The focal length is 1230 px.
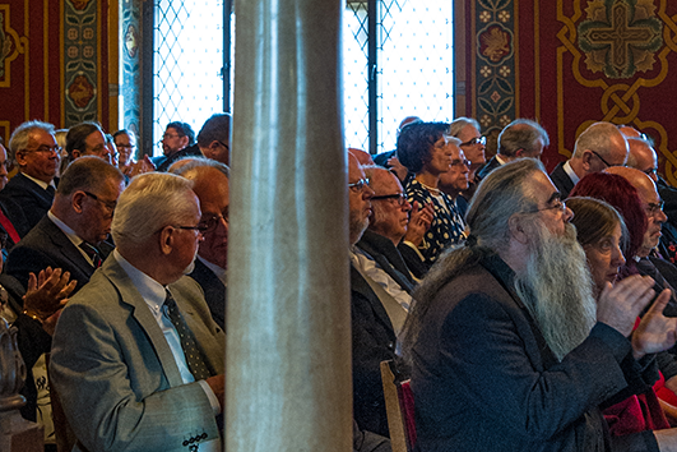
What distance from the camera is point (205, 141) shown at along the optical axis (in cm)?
621

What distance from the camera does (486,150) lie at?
383 inches

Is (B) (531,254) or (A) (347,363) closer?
(A) (347,363)

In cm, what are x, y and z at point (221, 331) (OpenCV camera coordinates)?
(-35, 31, 368)

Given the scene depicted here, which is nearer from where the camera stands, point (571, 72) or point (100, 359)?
point (100, 359)

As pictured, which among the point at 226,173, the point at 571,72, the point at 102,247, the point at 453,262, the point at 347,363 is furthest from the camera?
the point at 571,72

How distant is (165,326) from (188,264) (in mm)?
182

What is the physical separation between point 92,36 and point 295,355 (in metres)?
9.72

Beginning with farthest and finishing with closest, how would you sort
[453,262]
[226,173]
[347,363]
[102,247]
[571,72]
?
[571,72] → [102,247] → [226,173] → [453,262] → [347,363]

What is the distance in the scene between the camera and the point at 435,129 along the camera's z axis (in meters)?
6.23

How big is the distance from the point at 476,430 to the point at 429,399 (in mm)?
137

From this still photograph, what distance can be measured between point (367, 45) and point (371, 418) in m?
7.64

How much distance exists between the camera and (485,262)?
3.05m

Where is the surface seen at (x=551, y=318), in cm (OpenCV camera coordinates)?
(54, 23, 308)

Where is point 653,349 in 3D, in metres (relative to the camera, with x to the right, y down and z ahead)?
(0.75, 0.29, 2.89)

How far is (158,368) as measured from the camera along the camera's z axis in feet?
10.7

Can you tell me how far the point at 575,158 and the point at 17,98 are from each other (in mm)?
6728

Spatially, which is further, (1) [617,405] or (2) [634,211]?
(2) [634,211]

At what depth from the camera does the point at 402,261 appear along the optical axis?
15.9ft

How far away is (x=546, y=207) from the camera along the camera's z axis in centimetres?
313

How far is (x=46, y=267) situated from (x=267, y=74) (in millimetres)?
3014

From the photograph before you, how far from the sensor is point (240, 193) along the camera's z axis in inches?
74.4

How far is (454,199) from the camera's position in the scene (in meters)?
6.74
